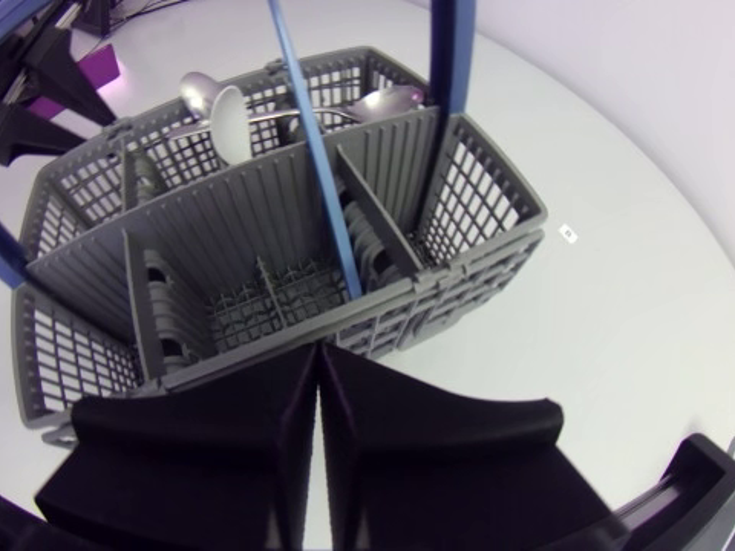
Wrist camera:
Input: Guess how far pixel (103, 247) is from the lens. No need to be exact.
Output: 13 cm.
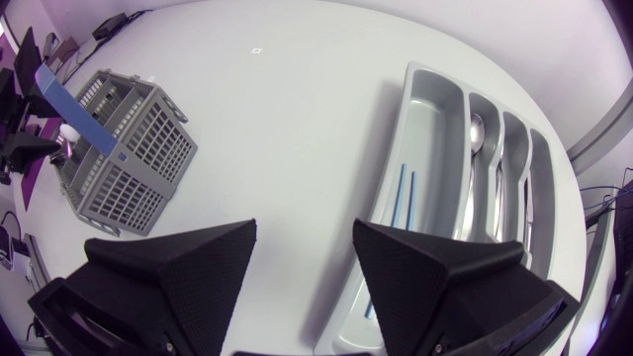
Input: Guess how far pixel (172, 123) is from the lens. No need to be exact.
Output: 21 cm.
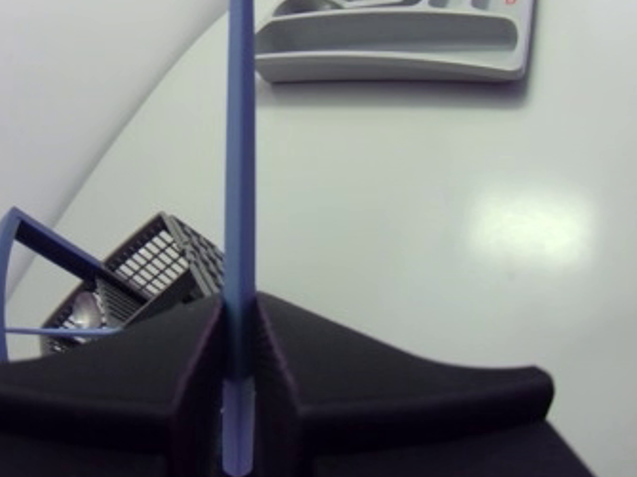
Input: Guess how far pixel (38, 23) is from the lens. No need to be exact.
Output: 52 cm.
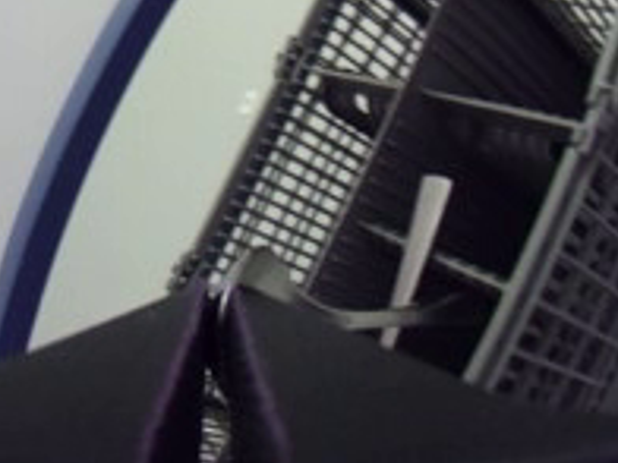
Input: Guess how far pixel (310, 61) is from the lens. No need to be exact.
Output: 29 cm.
